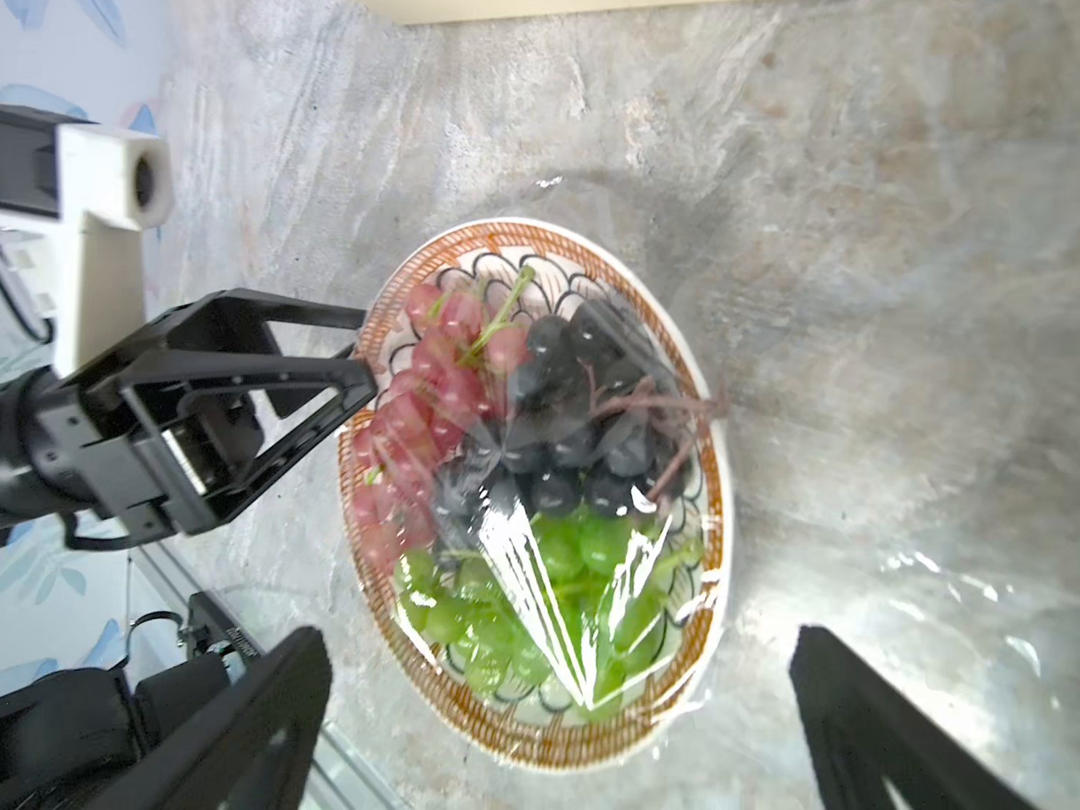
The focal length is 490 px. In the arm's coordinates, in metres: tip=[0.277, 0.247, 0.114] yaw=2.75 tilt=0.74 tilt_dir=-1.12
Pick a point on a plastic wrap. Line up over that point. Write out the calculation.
Plastic wrap: at (534, 478)
Spot straight below the gripper: (704, 543)
Offset right in the picture ~ -0.054 m
Offset up in the picture ~ 0.016 m
Picture right, in the arm's axes = (cos(yaw), sin(yaw)) = (cos(2.75), sin(2.75)) = (-0.924, 0.382)
Picture up, in the arm's axes = (-sin(yaw), cos(yaw)) = (-0.382, -0.924)
Move = offset right * picture right + offset up * picture up = -0.054 * (-0.924, 0.382) + 0.016 * (-0.382, -0.924) = (0.044, -0.035) m
New position = tip + move = (0.277, 0.247) + (0.044, -0.035) = (0.321, 0.212) m
Distance to move = sqrt(0.044**2 + (-0.035)**2) = 0.056 m
Already lined up (within 0.02 m)? 0.056 >= 0.02, so no
